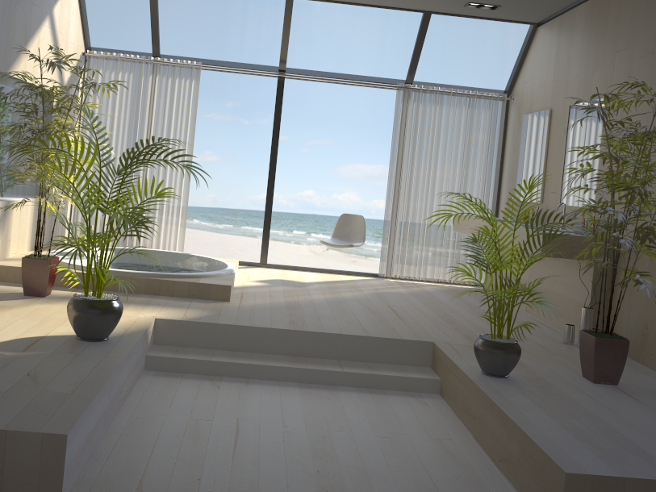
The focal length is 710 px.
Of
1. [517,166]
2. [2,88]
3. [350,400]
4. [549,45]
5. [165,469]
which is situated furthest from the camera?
[517,166]

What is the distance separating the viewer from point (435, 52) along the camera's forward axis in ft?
57.2

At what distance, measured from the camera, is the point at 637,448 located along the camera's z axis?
10.3 ft

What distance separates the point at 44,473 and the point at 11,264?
3.17m

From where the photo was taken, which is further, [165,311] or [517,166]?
[517,166]

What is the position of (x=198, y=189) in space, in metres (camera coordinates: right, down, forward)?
(-3.19, -1.38, 17.47)

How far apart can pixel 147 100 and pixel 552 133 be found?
158 inches

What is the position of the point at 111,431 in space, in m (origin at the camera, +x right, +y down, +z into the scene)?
(-1.01, 0.86, 3.39)

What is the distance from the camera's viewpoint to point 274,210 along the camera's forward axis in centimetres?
1788

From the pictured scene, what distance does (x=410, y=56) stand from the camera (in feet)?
57.5

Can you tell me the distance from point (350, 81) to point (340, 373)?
3.87 meters

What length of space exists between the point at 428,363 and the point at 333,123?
13487mm

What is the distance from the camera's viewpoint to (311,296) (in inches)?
242

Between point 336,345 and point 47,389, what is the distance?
6.97ft

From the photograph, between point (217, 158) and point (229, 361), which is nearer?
point (229, 361)

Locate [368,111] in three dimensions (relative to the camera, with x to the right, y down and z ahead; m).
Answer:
(1.01, -3.36, 17.70)

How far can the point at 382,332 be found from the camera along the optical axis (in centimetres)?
495

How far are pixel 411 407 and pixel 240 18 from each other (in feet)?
48.6

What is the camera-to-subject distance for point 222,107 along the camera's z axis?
1740 centimetres

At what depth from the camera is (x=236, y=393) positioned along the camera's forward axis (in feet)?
13.6

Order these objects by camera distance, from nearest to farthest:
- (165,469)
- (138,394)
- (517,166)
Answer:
(165,469) < (138,394) < (517,166)

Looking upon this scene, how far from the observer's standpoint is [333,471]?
3.22 metres

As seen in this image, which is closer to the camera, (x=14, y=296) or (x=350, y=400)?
(x=350, y=400)
